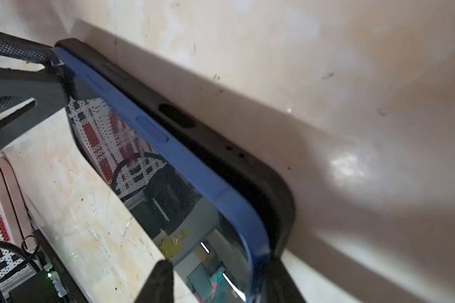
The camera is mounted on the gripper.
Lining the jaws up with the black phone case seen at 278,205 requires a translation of 19 millimeters to the right and 25 millimeters up.
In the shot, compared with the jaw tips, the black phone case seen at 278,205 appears higher.
